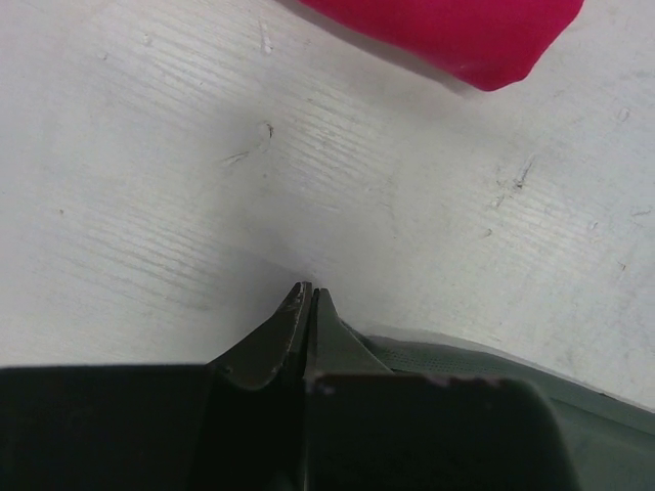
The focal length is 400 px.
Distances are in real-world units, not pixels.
pixel [41, 78]–pixel [118, 90] distance ... 2 cm.
pixel [41, 78] depth (from camera) ... 12 cm.
distance camera to pixel [335, 272] ... 15 cm.
